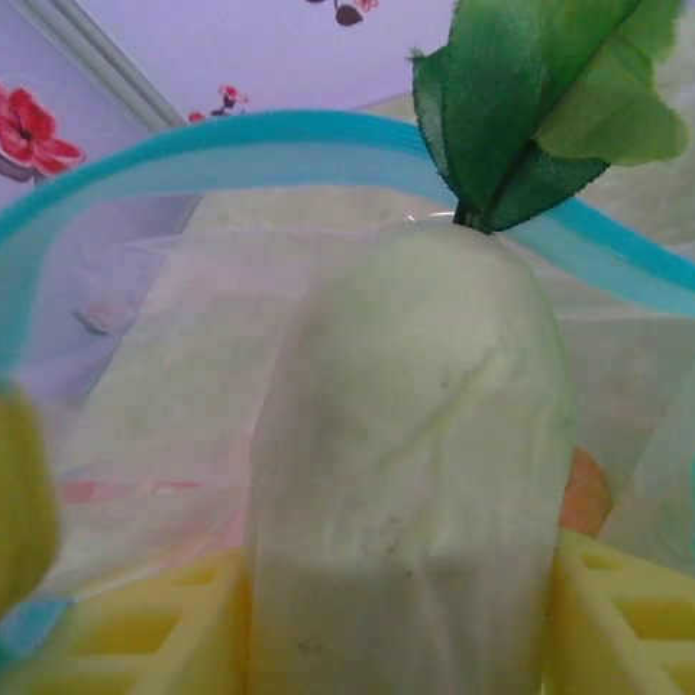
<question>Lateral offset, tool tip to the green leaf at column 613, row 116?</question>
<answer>Right by 3.2 cm.</answer>
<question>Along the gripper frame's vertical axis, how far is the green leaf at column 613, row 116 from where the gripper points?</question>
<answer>Up by 6.9 cm.</answer>
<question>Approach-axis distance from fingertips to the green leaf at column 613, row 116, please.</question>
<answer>1.9 cm.</answer>
